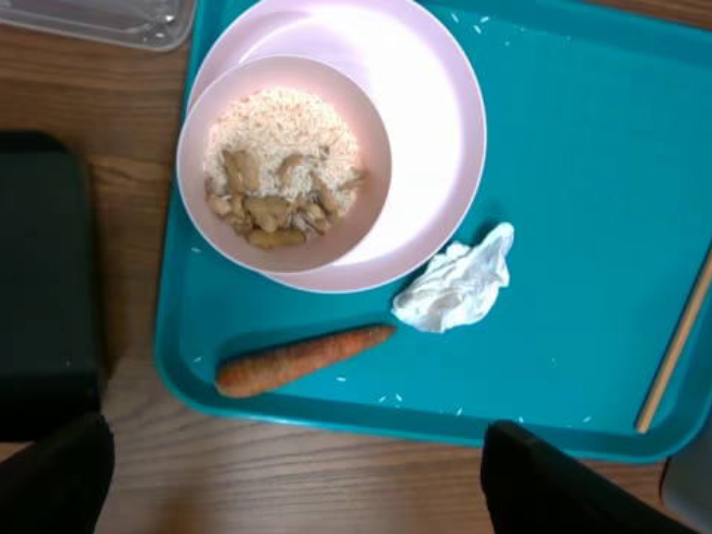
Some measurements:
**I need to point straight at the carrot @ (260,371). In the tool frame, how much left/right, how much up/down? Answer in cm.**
left 2.6 centimeters / down 13.0 centimeters

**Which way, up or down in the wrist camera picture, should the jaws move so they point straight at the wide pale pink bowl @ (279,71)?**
up

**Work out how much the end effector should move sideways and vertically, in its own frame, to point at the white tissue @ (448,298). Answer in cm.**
right 9.9 centimeters / down 8.7 centimeters

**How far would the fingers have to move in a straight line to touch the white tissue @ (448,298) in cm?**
24.6 centimeters

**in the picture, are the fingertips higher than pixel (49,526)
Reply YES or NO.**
YES

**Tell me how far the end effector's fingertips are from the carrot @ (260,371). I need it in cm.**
22.9 centimeters

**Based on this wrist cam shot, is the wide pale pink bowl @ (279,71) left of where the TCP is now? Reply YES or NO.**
YES

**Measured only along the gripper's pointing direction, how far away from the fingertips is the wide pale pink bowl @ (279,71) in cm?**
22.1 centimeters

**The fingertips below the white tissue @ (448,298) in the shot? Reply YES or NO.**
YES

